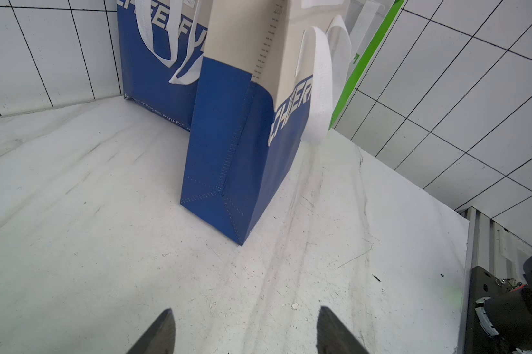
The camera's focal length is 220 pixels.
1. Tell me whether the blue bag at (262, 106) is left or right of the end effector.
right
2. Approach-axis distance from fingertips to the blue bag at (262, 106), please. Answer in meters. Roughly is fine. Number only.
0.14
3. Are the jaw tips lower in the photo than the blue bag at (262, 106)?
yes
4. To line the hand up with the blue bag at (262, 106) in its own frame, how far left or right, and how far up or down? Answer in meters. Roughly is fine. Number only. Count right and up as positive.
[0.02, 0.07]
